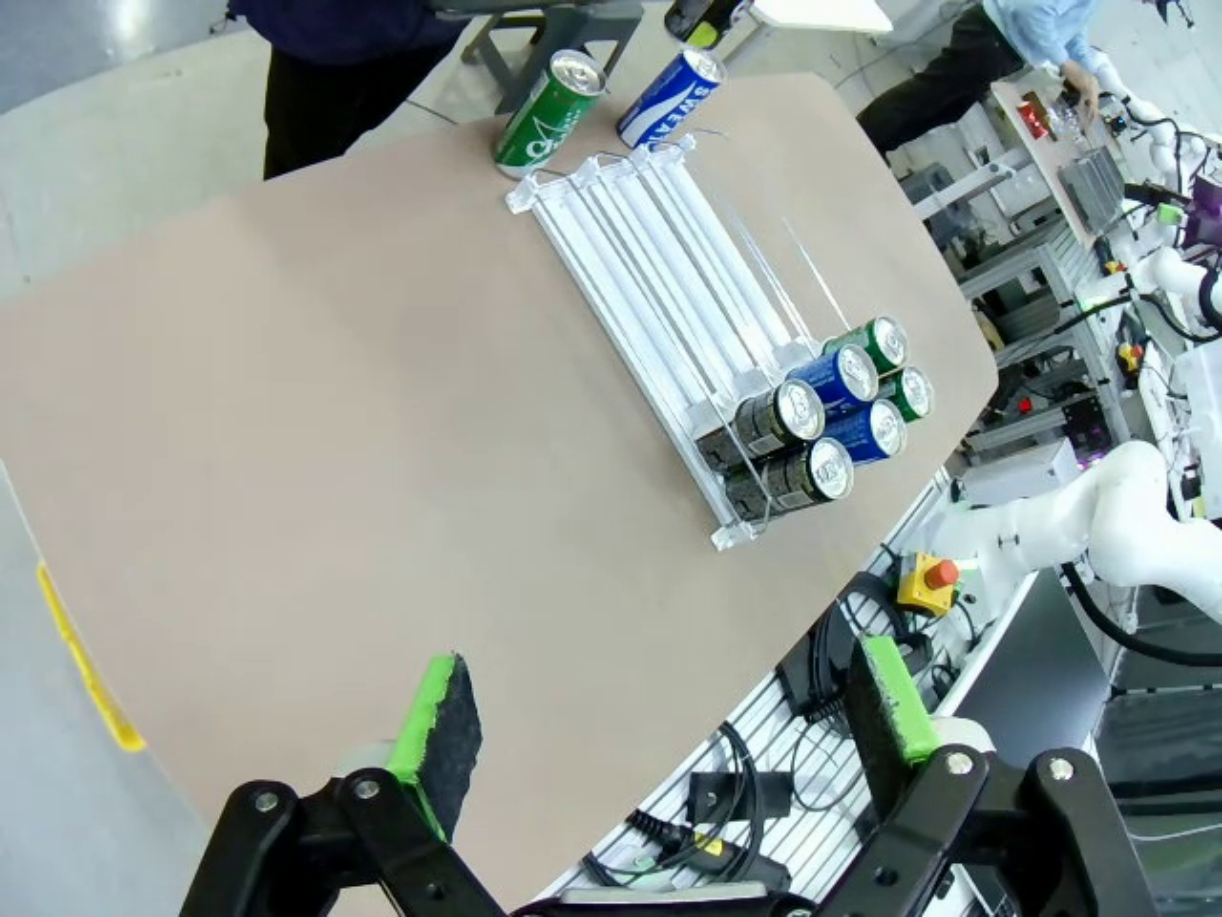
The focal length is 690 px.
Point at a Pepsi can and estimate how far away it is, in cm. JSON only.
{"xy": [842, 377], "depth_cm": 56.1}
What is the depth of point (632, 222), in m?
0.663
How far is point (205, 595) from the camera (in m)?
0.404
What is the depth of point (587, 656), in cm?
53.8
